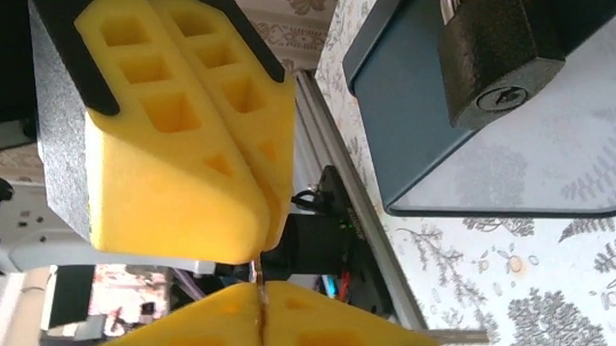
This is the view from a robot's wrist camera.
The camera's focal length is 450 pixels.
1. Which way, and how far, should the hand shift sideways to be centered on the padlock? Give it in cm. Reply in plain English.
Approximately 5.4 centimetres to the right.
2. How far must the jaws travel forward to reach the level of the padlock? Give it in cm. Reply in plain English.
2.7 centimetres.
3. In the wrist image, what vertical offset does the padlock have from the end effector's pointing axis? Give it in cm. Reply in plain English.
4.6 centimetres up relative to the gripper axis.
